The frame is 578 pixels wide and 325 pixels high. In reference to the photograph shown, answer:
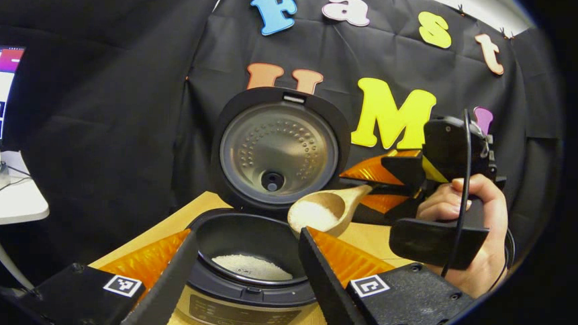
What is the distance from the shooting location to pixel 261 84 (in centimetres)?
78.0

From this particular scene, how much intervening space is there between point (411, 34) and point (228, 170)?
95.3 centimetres

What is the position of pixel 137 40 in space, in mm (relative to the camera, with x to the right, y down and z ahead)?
(-555, -520, 526)

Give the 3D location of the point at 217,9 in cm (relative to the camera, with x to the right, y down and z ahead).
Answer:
(-32.9, -87.7, 77.1)

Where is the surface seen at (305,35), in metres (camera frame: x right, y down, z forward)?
(0.092, -0.602, 0.754)

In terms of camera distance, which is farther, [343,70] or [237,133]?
[343,70]

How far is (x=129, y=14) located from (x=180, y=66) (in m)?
0.36

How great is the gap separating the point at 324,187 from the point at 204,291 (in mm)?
251

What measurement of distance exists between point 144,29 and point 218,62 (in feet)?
1.20

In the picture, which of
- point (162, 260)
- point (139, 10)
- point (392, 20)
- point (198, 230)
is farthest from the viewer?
point (392, 20)

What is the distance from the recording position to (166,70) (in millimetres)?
691

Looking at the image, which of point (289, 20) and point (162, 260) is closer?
point (162, 260)

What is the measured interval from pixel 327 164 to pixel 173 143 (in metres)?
0.73

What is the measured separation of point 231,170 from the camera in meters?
0.33

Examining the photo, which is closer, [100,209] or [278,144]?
[278,144]

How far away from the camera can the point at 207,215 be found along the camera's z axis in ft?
0.96

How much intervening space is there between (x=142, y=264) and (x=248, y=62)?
0.90 m

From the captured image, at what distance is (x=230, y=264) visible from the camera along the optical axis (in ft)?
1.00

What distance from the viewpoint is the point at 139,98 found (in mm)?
628

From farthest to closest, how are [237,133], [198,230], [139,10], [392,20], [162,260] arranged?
1. [392,20]
2. [139,10]
3. [237,133]
4. [198,230]
5. [162,260]

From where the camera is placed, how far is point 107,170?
585 millimetres

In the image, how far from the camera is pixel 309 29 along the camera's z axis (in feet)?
2.45

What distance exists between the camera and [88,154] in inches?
19.95
